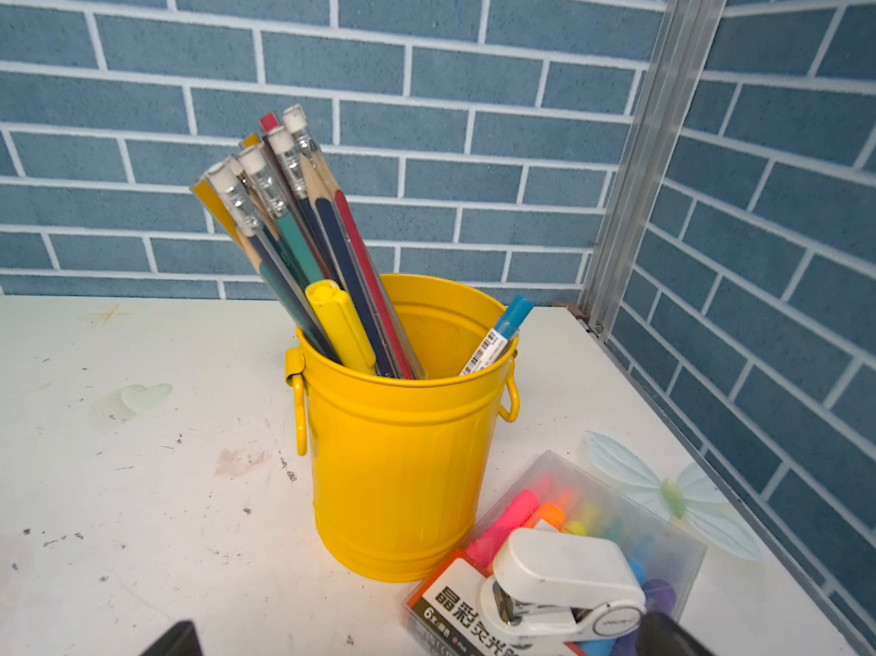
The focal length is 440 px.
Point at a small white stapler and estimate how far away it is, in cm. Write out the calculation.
Pixel: (560, 591)
Edge pixels: (480, 591), (634, 576)
Size in pixels = √((634 − 480)² + (591 − 576)²) = 155 px
True size ≈ 6.3 cm
Depth = focal length × true size ÷ size in pixels = 440 × 6.3 ÷ 155 = 17.9 cm
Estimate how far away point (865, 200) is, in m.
0.276
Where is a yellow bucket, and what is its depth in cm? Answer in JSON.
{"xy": [399, 437], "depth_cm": 16.8}
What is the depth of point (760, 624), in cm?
22.3
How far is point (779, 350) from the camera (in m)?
0.331
